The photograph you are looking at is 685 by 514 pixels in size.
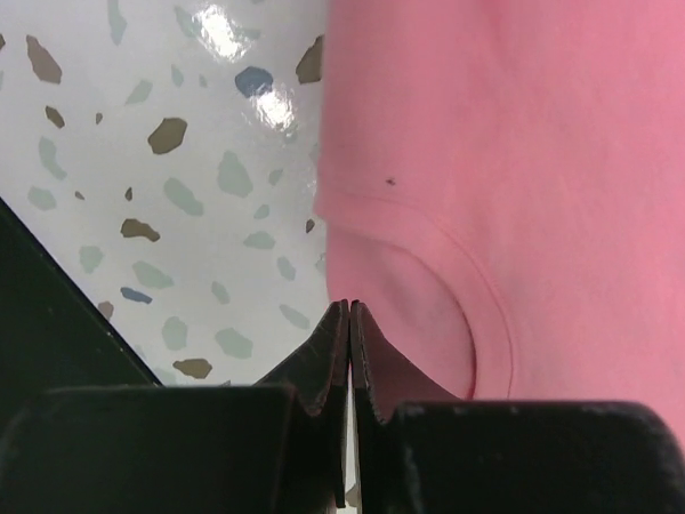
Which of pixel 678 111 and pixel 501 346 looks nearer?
pixel 678 111

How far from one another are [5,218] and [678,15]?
29.5 centimetres

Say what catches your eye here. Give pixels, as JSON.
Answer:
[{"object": "collar band", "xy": [482, 308]}]

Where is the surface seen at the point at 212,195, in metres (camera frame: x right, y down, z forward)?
(-0.057, -0.027, 0.200)

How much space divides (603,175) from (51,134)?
0.775 feet

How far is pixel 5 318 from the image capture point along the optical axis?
234 mm

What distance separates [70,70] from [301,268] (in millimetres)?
131

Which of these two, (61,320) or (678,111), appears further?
(61,320)

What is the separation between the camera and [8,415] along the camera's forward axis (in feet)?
0.83

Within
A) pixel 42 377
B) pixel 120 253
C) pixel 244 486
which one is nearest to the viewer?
pixel 244 486

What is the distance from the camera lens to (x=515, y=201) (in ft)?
0.59

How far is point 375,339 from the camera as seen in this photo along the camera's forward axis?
0.11 meters

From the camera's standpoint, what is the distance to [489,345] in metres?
0.20

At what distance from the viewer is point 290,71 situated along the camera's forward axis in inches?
7.06

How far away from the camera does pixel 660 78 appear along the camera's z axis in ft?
0.52

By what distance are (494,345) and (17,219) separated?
0.766 ft

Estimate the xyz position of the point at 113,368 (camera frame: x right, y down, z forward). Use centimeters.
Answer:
(-11.9, 5.8, 23.5)

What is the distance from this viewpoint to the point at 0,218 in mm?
218
